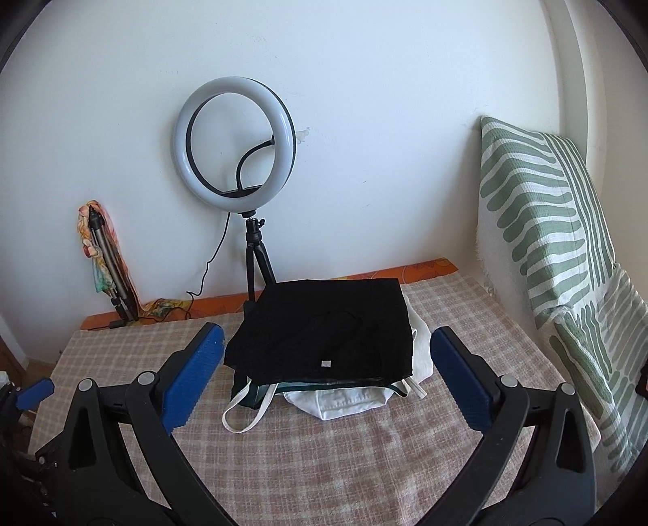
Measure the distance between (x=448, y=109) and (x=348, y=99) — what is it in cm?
24.4

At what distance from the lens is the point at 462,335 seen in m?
0.410

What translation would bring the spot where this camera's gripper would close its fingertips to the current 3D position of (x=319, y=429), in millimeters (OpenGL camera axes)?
(-9, -206, -156)

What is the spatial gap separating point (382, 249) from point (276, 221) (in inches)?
10.53

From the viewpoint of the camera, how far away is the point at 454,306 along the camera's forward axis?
0.485 m

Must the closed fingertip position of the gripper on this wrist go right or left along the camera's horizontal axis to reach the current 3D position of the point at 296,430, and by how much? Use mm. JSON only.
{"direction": "left", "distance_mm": 42}

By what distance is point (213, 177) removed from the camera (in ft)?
1.480

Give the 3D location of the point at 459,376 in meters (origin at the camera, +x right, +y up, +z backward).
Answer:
(0.050, -0.045, -0.075)

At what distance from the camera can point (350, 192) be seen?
1.723 feet

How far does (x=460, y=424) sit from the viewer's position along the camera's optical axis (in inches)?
10.16

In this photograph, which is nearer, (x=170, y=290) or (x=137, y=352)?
(x=137, y=352)

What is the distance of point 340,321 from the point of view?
38.1 cm

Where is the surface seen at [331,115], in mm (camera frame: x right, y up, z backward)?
(12, 274, -437)

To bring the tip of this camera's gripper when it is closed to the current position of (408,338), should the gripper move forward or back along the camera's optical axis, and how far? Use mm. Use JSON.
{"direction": "forward", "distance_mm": 189}

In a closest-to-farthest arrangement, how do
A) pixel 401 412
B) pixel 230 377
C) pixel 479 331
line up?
pixel 401 412, pixel 230 377, pixel 479 331

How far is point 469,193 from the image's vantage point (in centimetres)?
57.6

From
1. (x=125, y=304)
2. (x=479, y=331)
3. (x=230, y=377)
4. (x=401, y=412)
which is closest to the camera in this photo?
(x=401, y=412)

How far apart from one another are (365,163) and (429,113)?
0.195 m

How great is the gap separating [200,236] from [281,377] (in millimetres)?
358

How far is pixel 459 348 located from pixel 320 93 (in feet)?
1.584

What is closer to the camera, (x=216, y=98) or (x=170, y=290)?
(x=216, y=98)

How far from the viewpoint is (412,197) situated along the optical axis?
0.555m

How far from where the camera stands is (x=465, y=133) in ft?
1.614

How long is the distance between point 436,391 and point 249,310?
0.348 metres

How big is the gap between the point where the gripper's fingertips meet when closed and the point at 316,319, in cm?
26.2

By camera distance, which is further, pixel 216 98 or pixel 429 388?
pixel 216 98

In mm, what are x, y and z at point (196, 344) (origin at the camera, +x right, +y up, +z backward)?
(-52, -36, -87)
